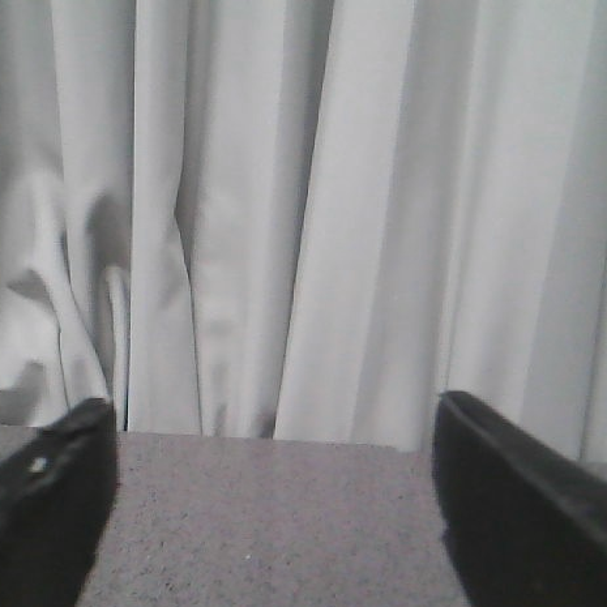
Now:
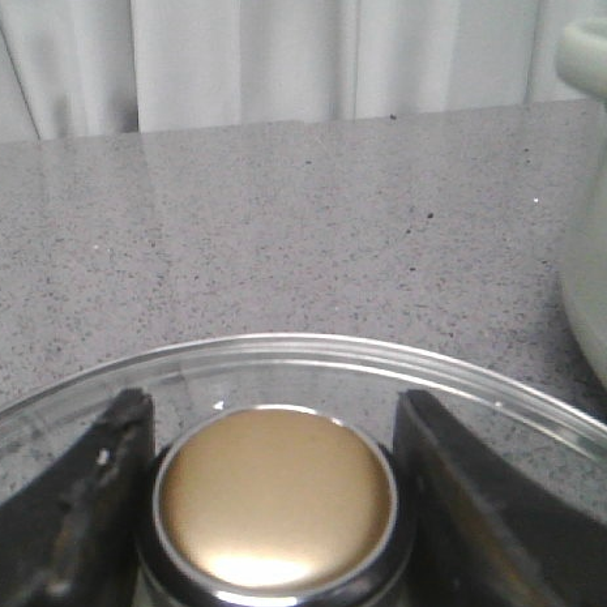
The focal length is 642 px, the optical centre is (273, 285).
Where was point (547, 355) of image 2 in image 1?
out of view
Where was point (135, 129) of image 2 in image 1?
[270, 437]
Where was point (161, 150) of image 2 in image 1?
[289, 462]
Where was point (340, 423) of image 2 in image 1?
out of view
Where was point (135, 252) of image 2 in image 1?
[274, 565]
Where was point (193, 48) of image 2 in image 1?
[324, 389]
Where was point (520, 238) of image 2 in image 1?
hidden
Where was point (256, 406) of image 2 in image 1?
out of view
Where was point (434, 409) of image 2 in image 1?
on the gripper
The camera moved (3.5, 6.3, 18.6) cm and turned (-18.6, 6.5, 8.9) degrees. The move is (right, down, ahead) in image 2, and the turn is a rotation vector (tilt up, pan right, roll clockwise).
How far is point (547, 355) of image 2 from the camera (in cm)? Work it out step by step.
Match in image 1: out of view, so can't triangulate
Estimated depth ≈ 24.7 cm
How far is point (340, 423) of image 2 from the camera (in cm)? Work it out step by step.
Match in image 1: out of view, so can't triangulate
Estimated depth ≈ 11.5 cm
